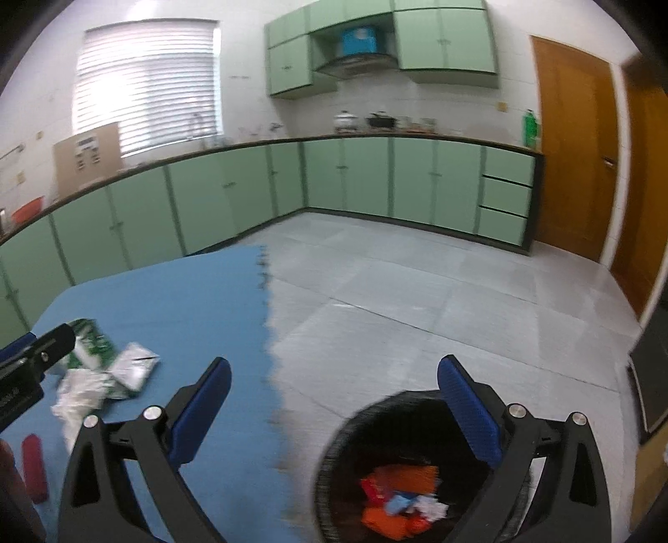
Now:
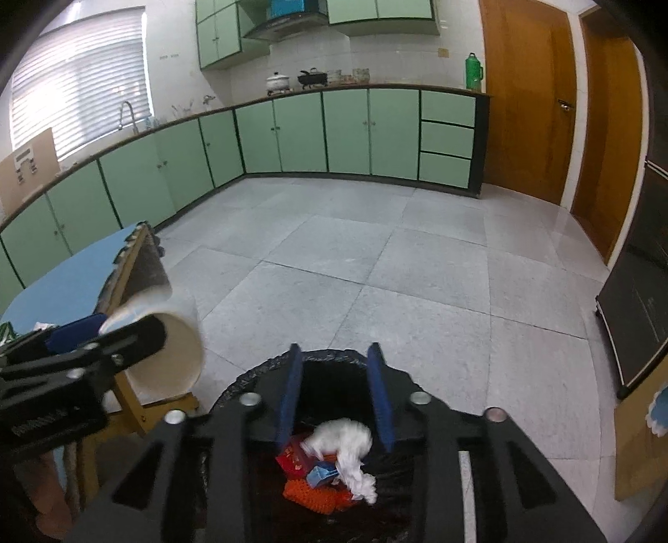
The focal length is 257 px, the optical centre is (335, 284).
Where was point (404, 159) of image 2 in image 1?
[464, 212]
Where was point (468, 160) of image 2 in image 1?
[523, 218]
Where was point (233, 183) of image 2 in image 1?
[294, 215]
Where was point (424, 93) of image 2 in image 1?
[487, 149]
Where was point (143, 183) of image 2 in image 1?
[208, 200]
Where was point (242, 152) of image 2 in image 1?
[305, 185]
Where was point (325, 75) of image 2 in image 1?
[393, 120]
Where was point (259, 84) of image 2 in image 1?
[326, 119]
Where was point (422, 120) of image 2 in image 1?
[483, 176]
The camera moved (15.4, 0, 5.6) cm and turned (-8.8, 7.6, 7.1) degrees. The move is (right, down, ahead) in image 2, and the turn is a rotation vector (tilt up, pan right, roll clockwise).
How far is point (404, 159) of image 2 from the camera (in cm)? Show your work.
Match in image 1: (464, 212)
Lens distortion: too large to triangulate
Depth: about 168.4 cm
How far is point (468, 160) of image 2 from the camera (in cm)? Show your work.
Match in image 1: (523, 218)
Lens distortion: too large to triangulate
Depth: about 147.1 cm
